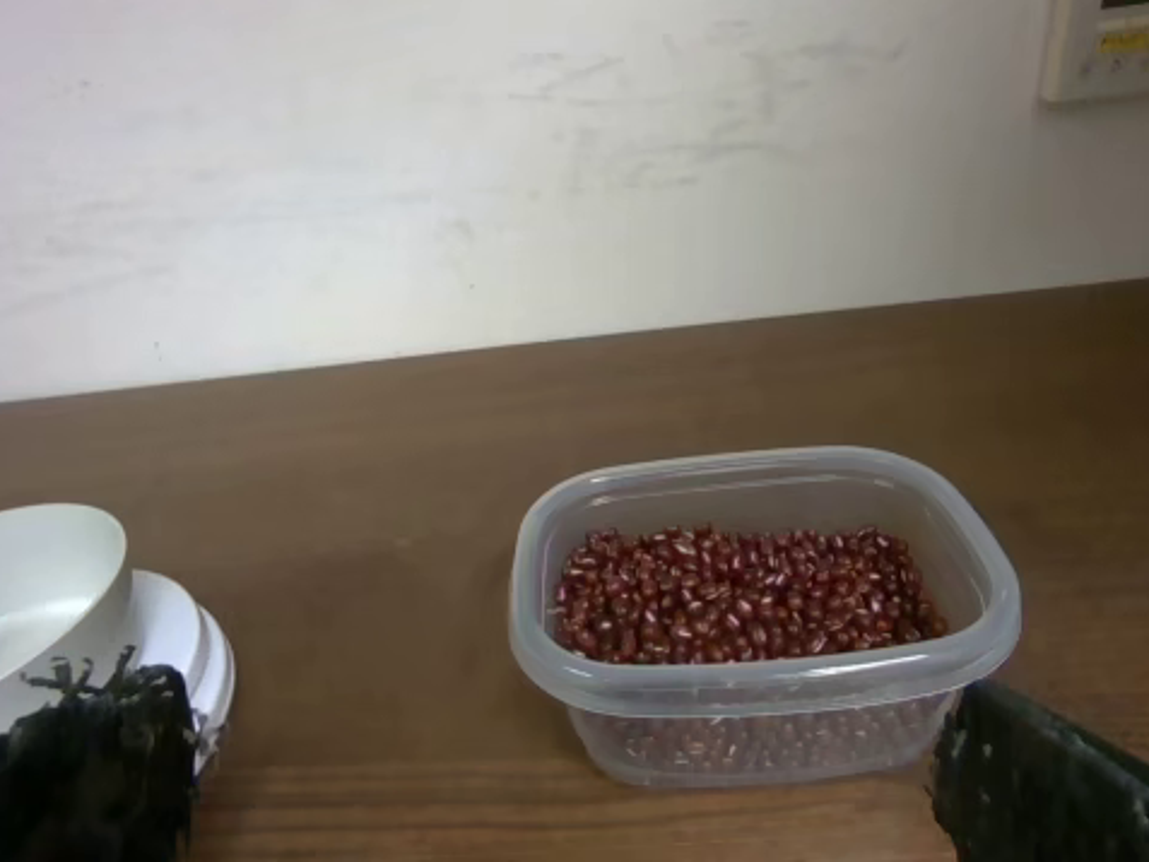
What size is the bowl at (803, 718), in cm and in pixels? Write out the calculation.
Real size ~ 15.5 cm
Edge pixels: (512, 637), (1018, 598)
Apparent size = sqrt((1018 - 512)**2 + (637 - 598)**2) = 508 px
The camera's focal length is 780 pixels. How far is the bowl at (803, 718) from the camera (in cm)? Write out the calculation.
Depth = focal length * real size / apparent size = 780 * 15.5 / 508 = 23.8 cm
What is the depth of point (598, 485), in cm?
31.2
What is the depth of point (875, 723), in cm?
24.4
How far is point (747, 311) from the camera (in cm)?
62.1
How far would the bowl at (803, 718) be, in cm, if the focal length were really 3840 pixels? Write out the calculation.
Depth = focal length * real size / apparent size = 3840 * 15.5 / 508 = 117.2 cm
